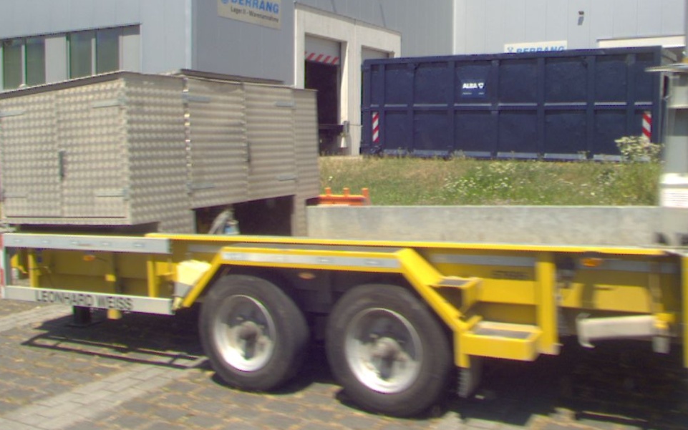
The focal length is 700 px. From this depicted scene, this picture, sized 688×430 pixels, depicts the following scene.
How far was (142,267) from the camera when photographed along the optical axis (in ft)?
16.9

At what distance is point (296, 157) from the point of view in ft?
22.1

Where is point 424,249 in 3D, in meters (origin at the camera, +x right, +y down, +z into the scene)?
(0.71, 0.28, 6.11)

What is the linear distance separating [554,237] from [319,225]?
89.9 inches

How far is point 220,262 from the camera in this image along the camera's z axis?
4539 millimetres

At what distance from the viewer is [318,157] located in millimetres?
7018

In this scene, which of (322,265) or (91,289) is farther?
(91,289)

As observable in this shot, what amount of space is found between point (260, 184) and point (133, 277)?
1449mm

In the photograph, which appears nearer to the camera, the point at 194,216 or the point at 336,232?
the point at 194,216

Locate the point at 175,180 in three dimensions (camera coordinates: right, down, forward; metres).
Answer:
(-1.25, -0.25, 5.26)

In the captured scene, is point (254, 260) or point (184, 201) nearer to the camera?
point (254, 260)

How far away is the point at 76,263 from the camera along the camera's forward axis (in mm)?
5479

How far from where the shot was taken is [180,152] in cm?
531

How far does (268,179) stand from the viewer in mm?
6309

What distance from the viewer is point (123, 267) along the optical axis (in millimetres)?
5258

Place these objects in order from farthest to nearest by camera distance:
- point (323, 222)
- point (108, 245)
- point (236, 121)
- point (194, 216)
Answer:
point (323, 222) → point (236, 121) → point (194, 216) → point (108, 245)

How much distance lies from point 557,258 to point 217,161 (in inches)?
109

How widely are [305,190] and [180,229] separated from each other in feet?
5.98

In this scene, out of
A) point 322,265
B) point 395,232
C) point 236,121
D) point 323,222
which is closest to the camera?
point 322,265

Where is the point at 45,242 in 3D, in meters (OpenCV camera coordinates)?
(-2.24, 0.19, 5.37)

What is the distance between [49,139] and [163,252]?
1.33m

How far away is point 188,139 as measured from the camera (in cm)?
534

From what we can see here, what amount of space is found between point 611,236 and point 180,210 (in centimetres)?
336
